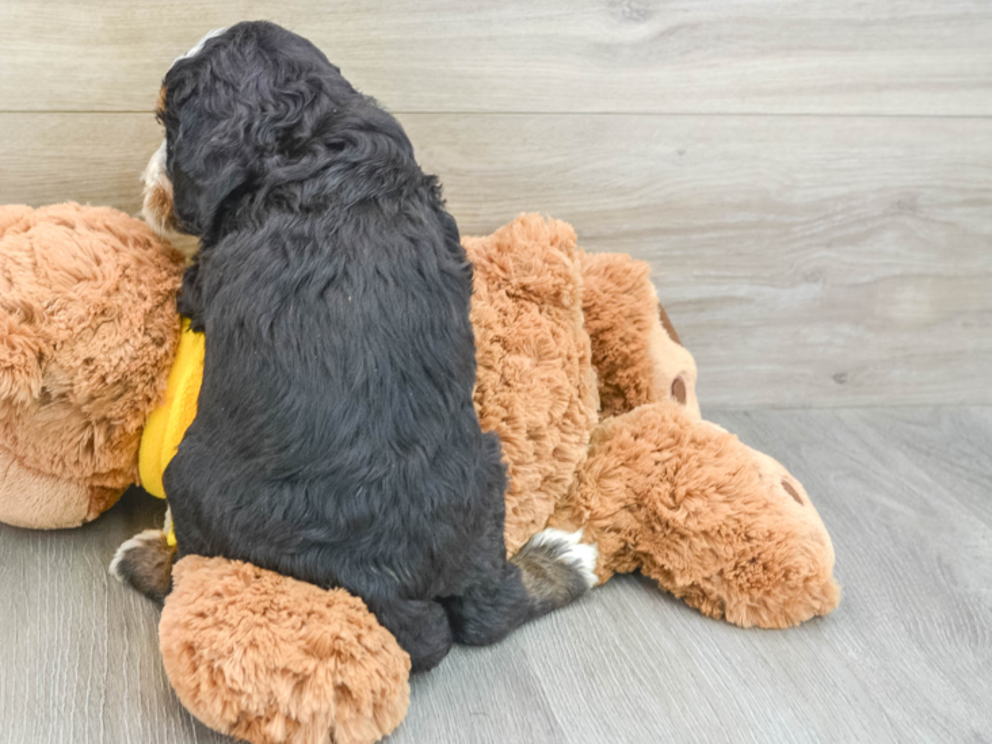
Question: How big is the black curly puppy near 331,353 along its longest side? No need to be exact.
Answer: about 28 cm

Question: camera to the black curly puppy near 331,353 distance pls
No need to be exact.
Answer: about 50 cm

